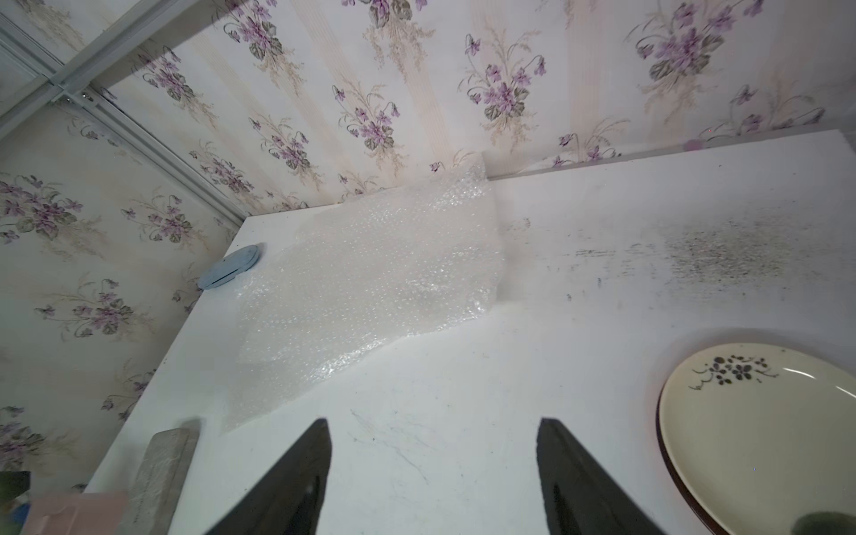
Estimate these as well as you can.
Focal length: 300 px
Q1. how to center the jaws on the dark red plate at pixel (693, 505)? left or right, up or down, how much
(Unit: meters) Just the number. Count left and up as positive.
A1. [-0.218, -0.188]

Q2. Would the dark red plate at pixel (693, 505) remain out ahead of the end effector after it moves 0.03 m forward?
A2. Yes

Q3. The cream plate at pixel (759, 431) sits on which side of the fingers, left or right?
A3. right

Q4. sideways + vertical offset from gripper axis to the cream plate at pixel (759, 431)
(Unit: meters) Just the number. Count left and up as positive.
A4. [-0.273, -0.137]

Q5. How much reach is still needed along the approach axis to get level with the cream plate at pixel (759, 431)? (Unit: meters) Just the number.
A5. 0.105

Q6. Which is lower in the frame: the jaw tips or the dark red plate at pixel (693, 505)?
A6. The dark red plate at pixel (693, 505)

